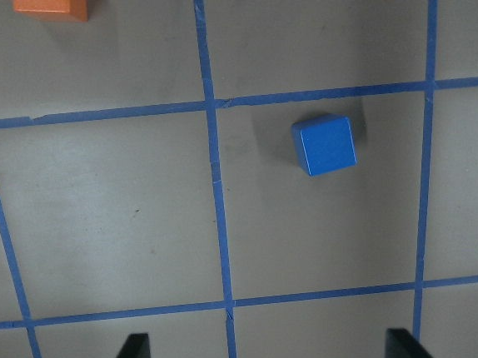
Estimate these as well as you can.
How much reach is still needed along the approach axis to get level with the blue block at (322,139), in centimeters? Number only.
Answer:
22.9
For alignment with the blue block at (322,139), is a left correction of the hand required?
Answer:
no
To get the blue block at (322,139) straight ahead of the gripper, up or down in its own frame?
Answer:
up
